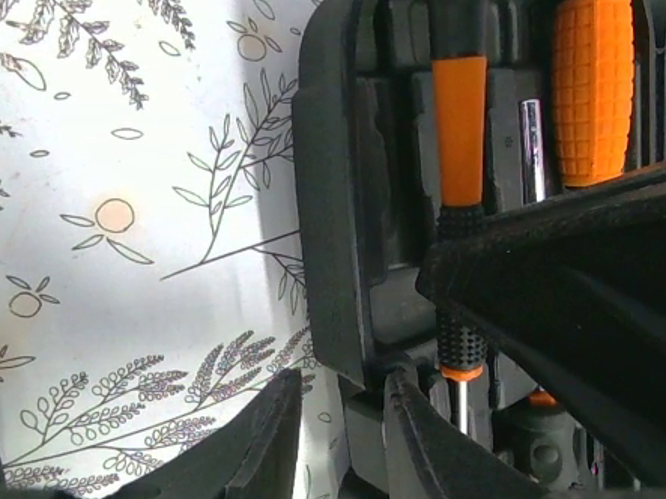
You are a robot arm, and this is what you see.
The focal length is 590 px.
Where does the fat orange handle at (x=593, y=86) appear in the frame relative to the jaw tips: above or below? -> above
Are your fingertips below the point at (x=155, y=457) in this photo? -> no
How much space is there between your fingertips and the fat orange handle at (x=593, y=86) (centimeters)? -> 13.1
